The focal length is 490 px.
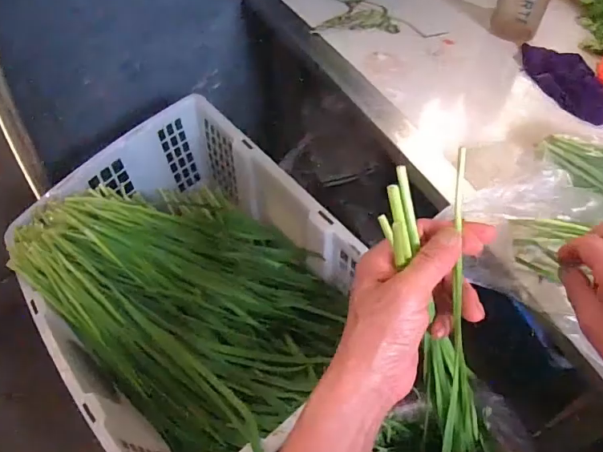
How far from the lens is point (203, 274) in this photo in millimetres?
590

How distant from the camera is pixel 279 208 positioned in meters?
0.630

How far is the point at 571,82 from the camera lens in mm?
596

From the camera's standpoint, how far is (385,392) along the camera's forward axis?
0.287m

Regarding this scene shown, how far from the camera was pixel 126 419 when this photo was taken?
0.497 m

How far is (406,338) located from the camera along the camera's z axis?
286 mm

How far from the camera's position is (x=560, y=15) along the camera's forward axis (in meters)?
0.767

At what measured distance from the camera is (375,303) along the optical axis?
291 millimetres

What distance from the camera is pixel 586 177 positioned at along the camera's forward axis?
465mm
